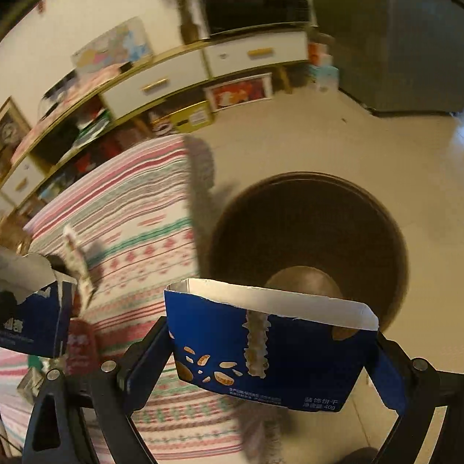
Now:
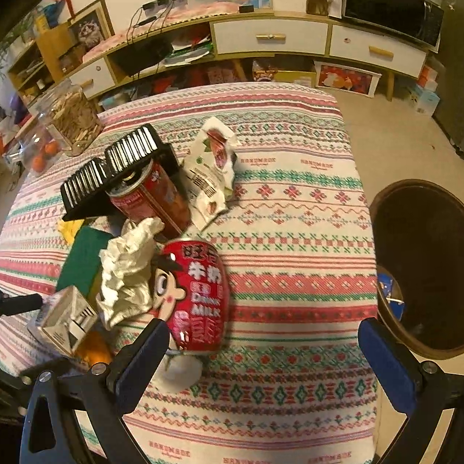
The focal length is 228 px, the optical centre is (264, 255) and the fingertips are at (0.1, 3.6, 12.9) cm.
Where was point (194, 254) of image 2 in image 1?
[69, 330]
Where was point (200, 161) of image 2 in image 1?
[72, 258]
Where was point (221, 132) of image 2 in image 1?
[70, 236]
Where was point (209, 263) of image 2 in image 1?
[79, 333]
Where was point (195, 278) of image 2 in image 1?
[70, 344]
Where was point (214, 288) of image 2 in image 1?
[83, 348]
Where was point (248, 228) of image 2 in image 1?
[107, 298]
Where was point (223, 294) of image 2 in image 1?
[92, 351]
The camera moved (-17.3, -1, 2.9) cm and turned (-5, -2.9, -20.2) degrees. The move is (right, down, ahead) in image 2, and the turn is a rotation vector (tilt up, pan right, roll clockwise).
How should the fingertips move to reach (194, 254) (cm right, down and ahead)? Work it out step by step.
Match in image 1: (69, 330)
Lens distortion: too large to triangulate
Estimated depth ≈ 15.9 cm
Right of the camera ≈ -5.1 cm
Down from the camera ≈ 0.0 cm
From the fingertips = (right, down, depth) − fingertips = (-5.1, 0.0, 15.9) − (0.1, 3.6, 12.9) = (-5.2, -3.6, 3.0) cm
Would the fingertips close on that exact spot? no
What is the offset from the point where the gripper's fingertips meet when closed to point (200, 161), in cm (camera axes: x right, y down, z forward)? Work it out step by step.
Match in image 1: (72, 258)
Lens distortion: too large to triangulate
Estimated depth ≈ 21.4 cm
Right of the camera ≈ -6.6 cm
Down from the camera ≈ -9.7 cm
From the fingertips = (right, down, depth) − fingertips = (-6.6, -9.7, 21.4) − (0.1, 3.6, 12.9) = (-6.7, -13.3, 8.5) cm
Would the fingertips close on that exact spot? no
